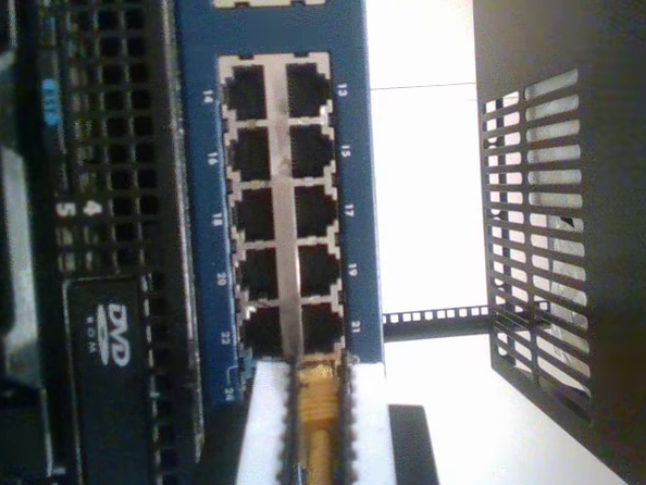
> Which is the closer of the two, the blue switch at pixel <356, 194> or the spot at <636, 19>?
Comparing the blue switch at pixel <356, 194> with the spot at <636, 19>, the nearer to the camera is the blue switch at pixel <356, 194>.
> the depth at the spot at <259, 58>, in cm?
The depth of the spot at <259, 58> is 15.3 cm.
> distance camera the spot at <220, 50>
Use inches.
The spot at <220, 50> lies at roughly 6.0 in from the camera.
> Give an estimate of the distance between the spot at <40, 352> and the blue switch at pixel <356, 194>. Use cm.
The Euclidean distance from the spot at <40, 352> to the blue switch at pixel <356, 194> measures 7.8 cm.
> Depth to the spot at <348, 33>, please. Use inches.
The spot at <348, 33> lies at roughly 6.1 in from the camera.
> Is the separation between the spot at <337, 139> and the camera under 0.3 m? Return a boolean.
True
